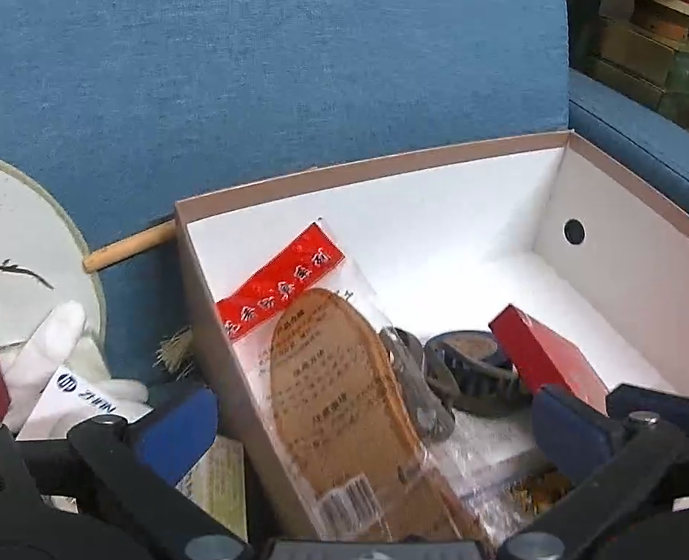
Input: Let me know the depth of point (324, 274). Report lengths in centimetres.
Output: 34.0 cm
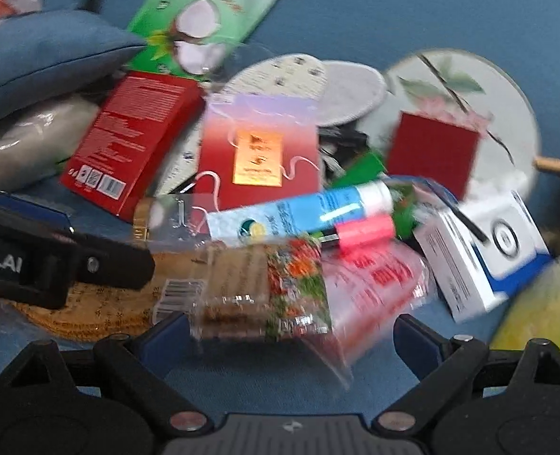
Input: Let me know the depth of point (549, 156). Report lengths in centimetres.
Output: 27.8 cm
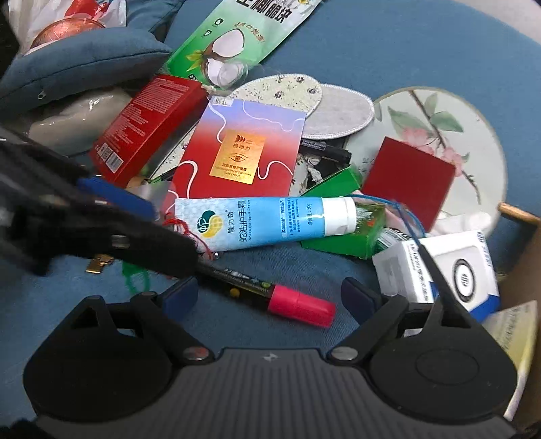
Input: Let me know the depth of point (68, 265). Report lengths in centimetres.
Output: 14.2 cm
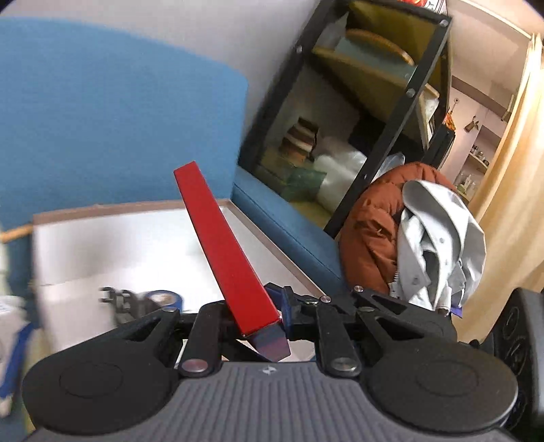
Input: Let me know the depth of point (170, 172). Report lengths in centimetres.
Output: 34.4 cm
